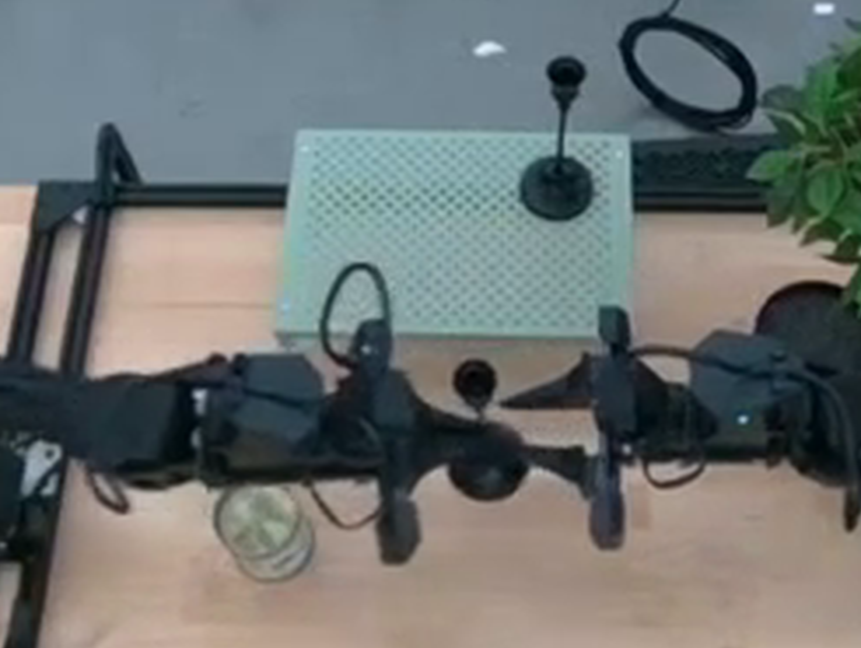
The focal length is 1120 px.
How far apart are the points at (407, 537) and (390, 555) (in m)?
0.02
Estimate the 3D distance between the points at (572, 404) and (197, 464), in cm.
29.9
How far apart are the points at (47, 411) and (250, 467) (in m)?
0.14
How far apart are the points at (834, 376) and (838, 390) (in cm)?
1.2
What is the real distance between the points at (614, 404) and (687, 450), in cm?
8.3
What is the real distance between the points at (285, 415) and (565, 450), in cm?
22.7
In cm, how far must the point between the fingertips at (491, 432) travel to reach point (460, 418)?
3.0
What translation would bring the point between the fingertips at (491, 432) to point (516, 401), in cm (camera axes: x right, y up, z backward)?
1.9, 2.4, -0.5
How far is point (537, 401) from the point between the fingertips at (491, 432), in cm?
4.4
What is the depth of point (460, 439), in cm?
83.9
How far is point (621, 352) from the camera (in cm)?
86.0
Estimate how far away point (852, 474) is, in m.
0.80
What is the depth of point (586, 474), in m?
0.83
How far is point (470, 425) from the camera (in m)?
0.85
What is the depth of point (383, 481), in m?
0.81
